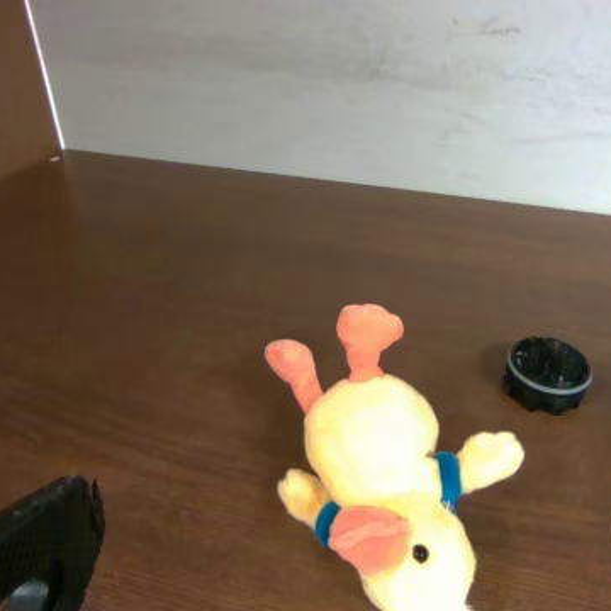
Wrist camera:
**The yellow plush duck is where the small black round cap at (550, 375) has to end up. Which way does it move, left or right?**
left

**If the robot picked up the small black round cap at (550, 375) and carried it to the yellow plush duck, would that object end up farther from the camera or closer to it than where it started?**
closer

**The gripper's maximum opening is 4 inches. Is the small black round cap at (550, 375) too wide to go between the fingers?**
no

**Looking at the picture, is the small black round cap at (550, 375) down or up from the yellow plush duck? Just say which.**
up

